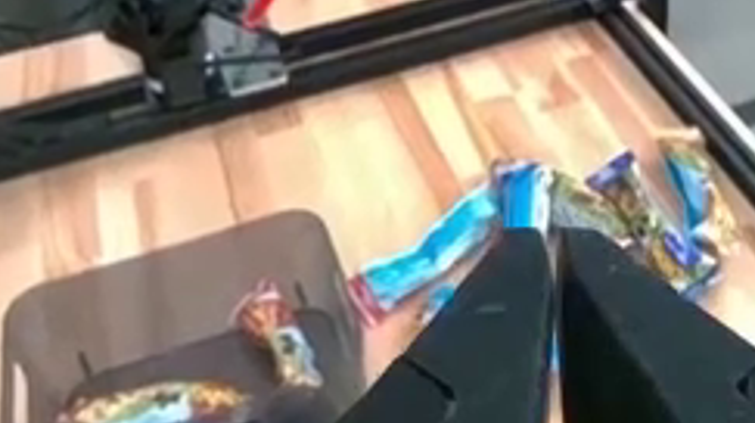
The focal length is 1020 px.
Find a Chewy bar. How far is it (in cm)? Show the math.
Pixel: (411, 269)
Endpoints: (355, 306), (499, 203)
Size in pixels = sqrt((499 - 355)^2 + (306 - 203)^2) = 177 px
Physical size: about 12.3 cm
Depth = focal length * physical size / size in pixels = 1020 * 12.3 / 177 = 70.9 cm
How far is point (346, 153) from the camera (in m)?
0.804
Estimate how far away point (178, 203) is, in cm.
77.5
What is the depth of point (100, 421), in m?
0.589
